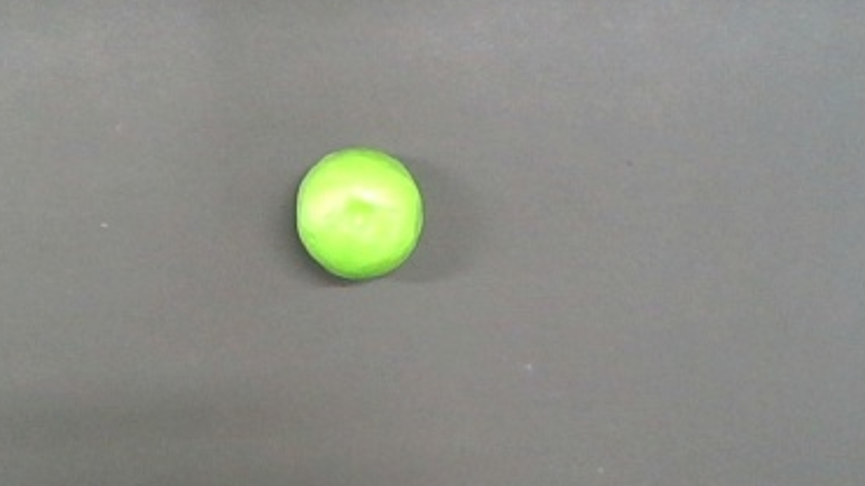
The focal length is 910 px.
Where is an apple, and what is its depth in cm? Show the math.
Pixel: (363, 213)
Edges: (360, 148), (360, 281)
Size in the image = 281 - 148 = 133 px
Actual size ≈ 7.8 cm
Distance = focal length × actual size / size in the image = 910 × 7.8 / 133 = 53.4 cm
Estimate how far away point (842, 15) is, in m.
0.565
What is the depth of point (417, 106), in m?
0.578
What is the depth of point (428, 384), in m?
0.605
